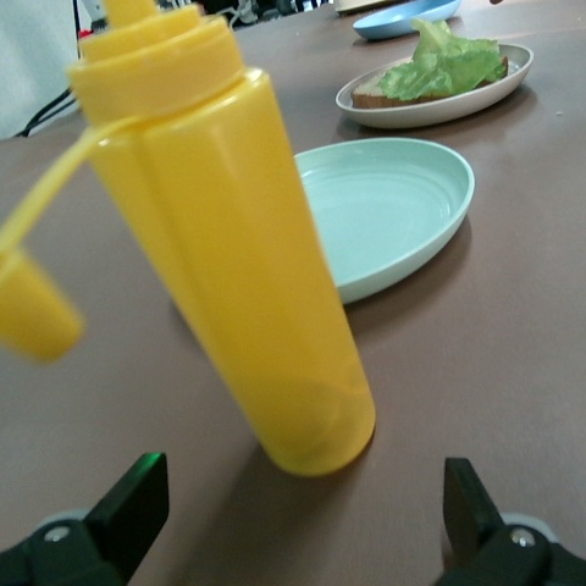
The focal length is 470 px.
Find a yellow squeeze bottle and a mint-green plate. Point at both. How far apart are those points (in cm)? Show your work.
Yellow squeeze bottle: pixel (200, 176), depth: about 9.6 cm
Mint-green plate: pixel (388, 198), depth: about 32.8 cm
Gap in the image plane: about 7.5 cm
Depth gap = 32.8 - 9.6 = 23.2 cm
Straight-line distance = sqrt(gap in the image plane^2 + depth gap^2) = sqrt(7.5^2 + 23.2^2) = 24.4 cm
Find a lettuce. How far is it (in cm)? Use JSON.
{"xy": [448, 66], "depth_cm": 43.3}
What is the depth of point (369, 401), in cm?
17.5
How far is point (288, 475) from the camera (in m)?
0.181
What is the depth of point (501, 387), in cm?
18.9
